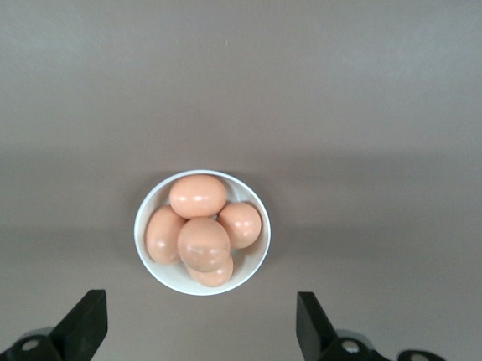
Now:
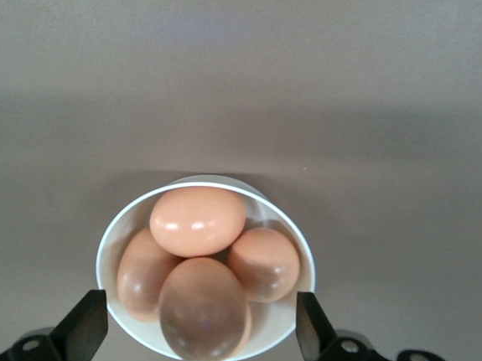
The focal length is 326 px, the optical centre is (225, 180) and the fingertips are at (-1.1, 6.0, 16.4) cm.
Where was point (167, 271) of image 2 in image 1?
[179, 229]
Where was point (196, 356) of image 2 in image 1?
[201, 280]
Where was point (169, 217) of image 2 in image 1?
[180, 193]
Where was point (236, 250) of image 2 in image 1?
[222, 215]
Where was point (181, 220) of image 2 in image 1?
[188, 195]
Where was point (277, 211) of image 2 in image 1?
[248, 189]
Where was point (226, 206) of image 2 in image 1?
[216, 186]
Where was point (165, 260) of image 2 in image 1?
[178, 222]
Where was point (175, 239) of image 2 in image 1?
[184, 207]
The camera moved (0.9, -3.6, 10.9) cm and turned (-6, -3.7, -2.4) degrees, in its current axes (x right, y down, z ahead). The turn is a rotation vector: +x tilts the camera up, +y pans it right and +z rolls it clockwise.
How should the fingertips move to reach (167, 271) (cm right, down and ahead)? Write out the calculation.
Match in image 1: (179, 229)
Lens distortion: small
With the camera's turn undone = (179, 229) rotated by (6, 3.7, 2.4) degrees = (199, 193)
Shift in y = 193 - 271 = -78 px
Pixels from centre = 193 - 180 = 13 px
Depth = (focal length * move down - pixels from centre * move ahead) / shift = (326 * (-3.6) - 13 * 10.9) / (-78) = (-1173.6 - 141.7) / (-78) = -1315.3 / (-78) = 16.9 cm
Right of the camera = (x - centre x) * depth / focal length = (167 - 225) * 16.9 / 326 = -3.0 cm
Down from the camera = (y - centre y) * depth / focal length = (271 - 180) * 16.9 / 326 = 4.7 cm
From the fingertips = (right, down, depth) - fingertips = (-3.0, 4.7, 16.9) - (-1.1, 6.0, 16.4) = (-1.9, -1.3, 0.5) cm
Would closing now pinch that exact spot? maybe
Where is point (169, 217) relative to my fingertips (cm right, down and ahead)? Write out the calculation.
Match in image 1: (180, 193)
Lens distortion: small
With the camera's turn undone = (180, 193) rotated by (6, 3.7, 2.4) degrees = (201, 157)
Shift in y = 157 - 217 = -60 px
Pixels from centre = 157 - 180 = -23 px
Depth = (focal length * move down - pixels from centre * move ahead) / shift = (326 * (-3.6) - (-23) * 10.9) / (-60) = (-1173.6 - (-250.7)) / (-60) = -922.9 / (-60) = 15.4 cm
Right of the camera = (x - centre x) * depth / focal length = (169 - 225) * 15.4 / 326 = -2.6 cm
Down from the camera = (y - centre y) * depth / focal length = (217 - 180) * 15.4 / 326 = 1.7 cm
From the fingertips = (right, down, depth) - fingertips = (-2.6, 1.7, 15.4) - (-1.1, 6.0, 16.4) = (-1.5, -4.3, -1.0) cm
Would closing now pinch that exact spot? no
